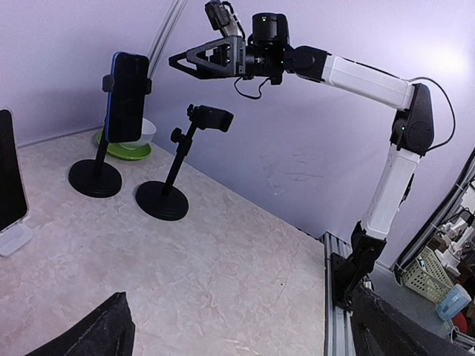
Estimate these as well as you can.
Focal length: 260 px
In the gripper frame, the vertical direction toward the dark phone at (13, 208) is down.
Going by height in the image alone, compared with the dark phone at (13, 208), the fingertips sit lower.
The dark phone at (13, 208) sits 33.4cm from the gripper's fingertips.
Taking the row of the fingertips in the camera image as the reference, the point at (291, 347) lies below it.
